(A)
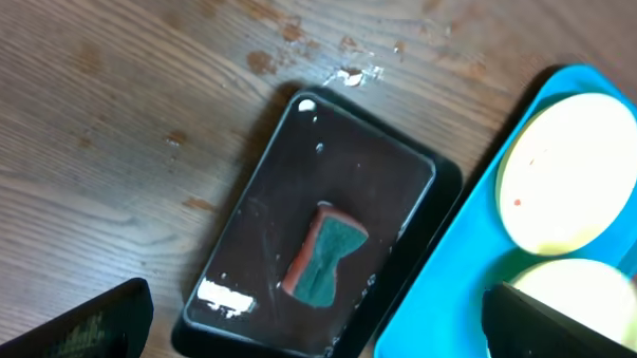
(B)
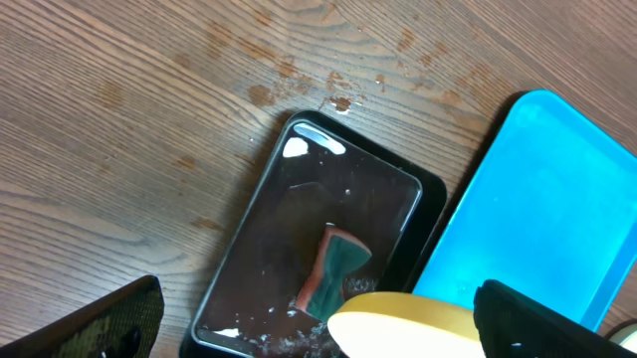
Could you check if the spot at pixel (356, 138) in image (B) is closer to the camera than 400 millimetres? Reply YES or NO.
YES
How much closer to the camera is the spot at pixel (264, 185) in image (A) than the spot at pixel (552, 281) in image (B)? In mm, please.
121 millimetres
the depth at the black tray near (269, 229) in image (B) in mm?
333 millimetres
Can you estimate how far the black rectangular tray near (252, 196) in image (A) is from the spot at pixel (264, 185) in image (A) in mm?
15 millimetres
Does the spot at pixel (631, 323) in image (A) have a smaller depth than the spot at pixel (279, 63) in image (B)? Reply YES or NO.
NO
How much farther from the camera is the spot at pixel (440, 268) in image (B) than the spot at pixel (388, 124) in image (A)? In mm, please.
59 millimetres
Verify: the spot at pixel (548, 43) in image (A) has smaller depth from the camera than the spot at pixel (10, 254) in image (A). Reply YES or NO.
NO
